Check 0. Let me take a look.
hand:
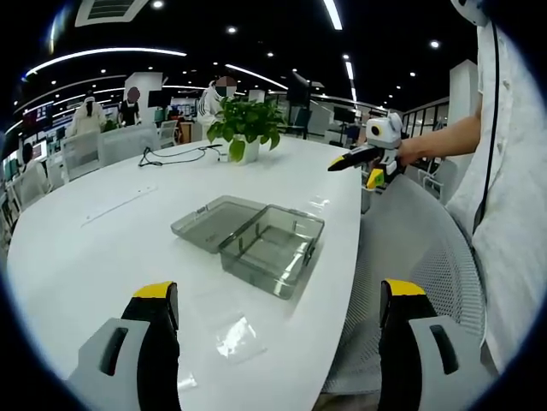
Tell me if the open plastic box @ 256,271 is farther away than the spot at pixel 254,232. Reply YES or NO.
NO
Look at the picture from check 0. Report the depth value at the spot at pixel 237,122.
approximately 26.4 inches
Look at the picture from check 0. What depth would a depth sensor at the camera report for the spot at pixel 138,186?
approximately 18.5 inches
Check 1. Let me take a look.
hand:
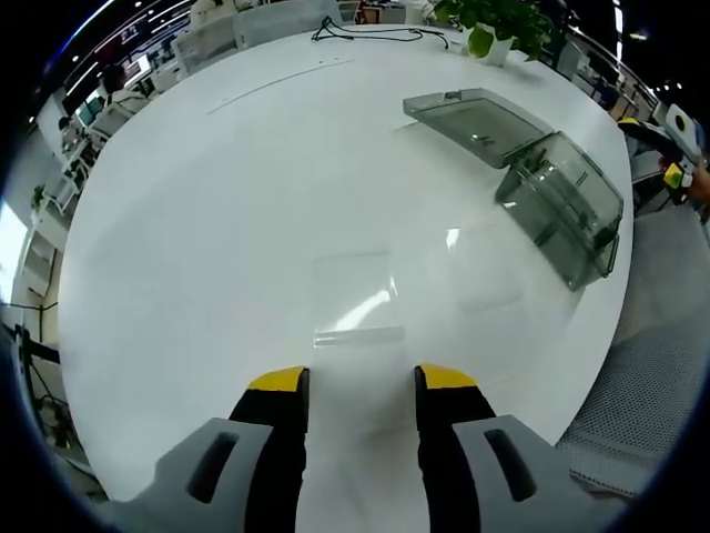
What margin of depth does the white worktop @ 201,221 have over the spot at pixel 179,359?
approximately 1.9 inches
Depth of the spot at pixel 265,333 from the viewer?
approximately 5.2 inches
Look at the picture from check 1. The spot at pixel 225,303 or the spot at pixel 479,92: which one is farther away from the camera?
the spot at pixel 479,92
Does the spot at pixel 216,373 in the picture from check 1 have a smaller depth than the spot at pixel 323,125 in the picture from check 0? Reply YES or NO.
YES
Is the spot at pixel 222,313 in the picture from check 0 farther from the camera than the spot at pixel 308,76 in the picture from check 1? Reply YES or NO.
NO
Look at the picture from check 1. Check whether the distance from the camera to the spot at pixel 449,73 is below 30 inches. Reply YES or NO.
YES
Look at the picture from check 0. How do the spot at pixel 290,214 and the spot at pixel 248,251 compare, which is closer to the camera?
the spot at pixel 248,251
